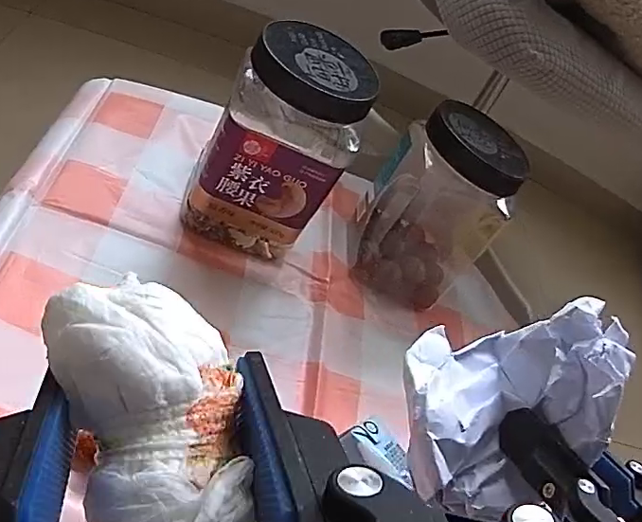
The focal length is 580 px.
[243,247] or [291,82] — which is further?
[243,247]

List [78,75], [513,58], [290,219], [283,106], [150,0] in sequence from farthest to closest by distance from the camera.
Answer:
[150,0] > [78,75] > [513,58] > [290,219] > [283,106]

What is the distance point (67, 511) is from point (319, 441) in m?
0.253

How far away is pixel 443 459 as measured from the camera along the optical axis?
0.193 m

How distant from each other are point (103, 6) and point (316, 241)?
3.145 ft

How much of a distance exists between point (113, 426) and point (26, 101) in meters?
0.921

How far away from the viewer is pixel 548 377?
195 millimetres

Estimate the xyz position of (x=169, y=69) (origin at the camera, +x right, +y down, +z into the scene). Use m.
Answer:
(-0.291, -0.382, 1.090)

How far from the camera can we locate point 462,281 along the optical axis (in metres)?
0.588

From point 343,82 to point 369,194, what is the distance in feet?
0.516

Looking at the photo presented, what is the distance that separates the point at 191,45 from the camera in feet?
3.914

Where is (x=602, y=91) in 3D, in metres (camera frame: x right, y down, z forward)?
(0.286, -0.154, 0.509)

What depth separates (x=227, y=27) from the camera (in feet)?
4.081

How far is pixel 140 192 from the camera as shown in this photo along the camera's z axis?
457 millimetres

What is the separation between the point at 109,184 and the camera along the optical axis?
448mm

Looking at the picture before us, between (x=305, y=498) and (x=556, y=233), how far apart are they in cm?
143.9

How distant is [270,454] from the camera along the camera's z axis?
8.9 centimetres

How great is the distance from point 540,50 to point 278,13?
0.878 m

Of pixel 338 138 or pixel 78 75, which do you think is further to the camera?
pixel 78 75

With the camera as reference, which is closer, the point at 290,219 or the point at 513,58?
the point at 290,219

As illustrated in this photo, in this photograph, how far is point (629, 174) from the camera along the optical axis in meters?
1.501

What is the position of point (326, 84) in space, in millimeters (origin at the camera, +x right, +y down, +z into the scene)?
(7, -113, 369)

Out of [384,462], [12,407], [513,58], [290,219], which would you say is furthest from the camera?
[513,58]
